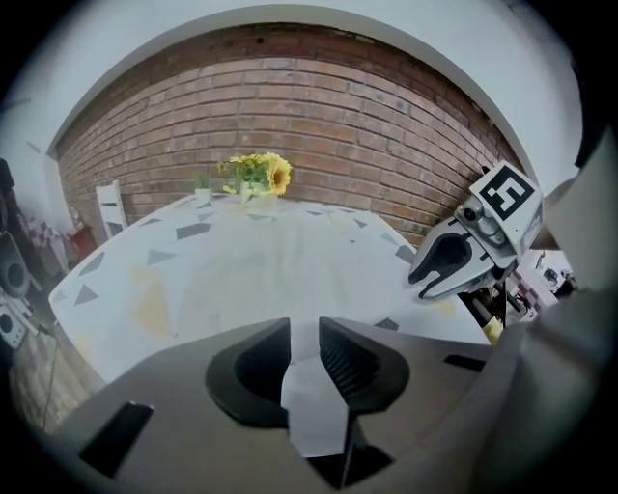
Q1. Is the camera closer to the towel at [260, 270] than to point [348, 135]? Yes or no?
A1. yes

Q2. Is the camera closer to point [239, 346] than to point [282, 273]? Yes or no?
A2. yes

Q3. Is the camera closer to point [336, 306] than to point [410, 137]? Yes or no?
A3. yes

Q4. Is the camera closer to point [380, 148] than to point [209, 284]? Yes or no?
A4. no

